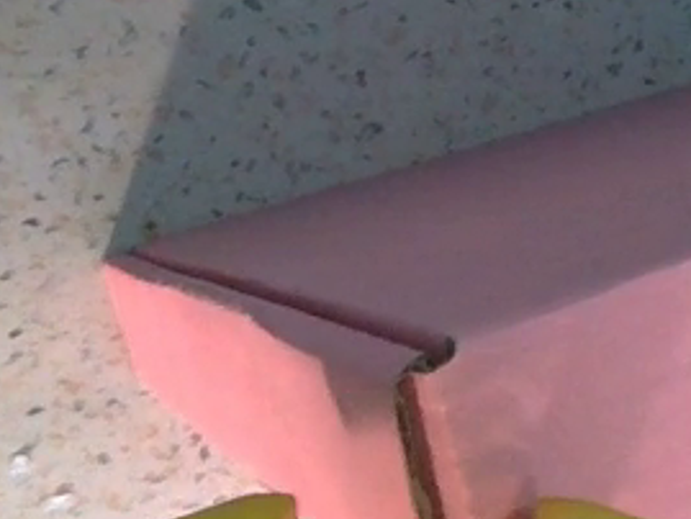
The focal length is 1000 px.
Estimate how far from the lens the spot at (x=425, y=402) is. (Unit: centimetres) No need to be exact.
9

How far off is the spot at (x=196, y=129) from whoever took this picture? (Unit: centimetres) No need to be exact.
21

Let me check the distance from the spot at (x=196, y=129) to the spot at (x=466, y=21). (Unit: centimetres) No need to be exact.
7

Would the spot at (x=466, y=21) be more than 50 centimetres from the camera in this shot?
No

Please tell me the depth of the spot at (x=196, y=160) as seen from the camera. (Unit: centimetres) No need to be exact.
21

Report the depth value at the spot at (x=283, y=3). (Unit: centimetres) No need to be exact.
21

